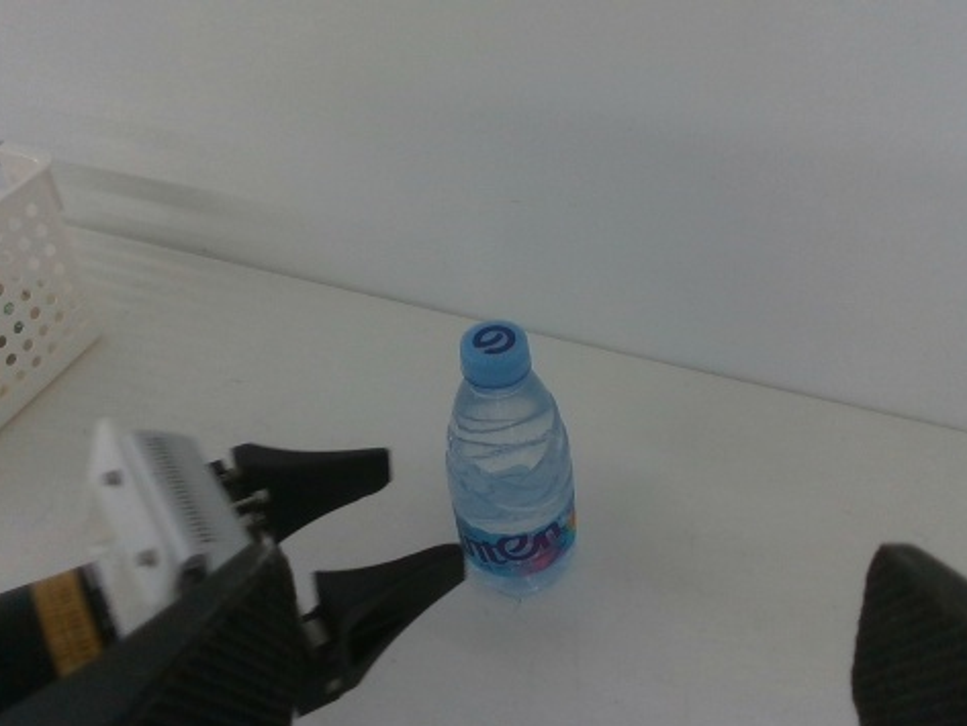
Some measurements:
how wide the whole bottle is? approx. 62 millimeters
